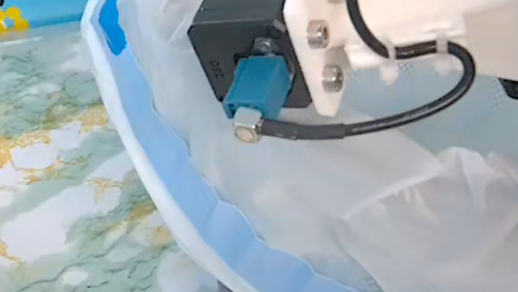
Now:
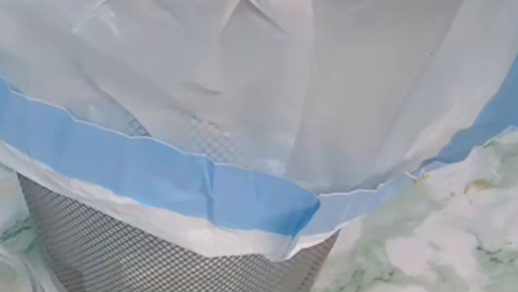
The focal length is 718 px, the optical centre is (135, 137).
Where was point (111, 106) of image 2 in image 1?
[358, 272]
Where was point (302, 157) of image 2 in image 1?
out of view
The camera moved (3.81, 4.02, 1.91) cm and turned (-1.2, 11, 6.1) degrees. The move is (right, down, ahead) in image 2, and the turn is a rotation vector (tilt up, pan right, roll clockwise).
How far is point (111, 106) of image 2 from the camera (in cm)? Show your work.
Same point in image 1: (358, 272)
Lens distortion: small, but non-square pixels can throw off triangulation
Depth by eye ≈ 22.6 cm
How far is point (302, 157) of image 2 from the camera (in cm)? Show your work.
Same point in image 1: out of view, so can't triangulate
Depth by eye ≈ 24.0 cm
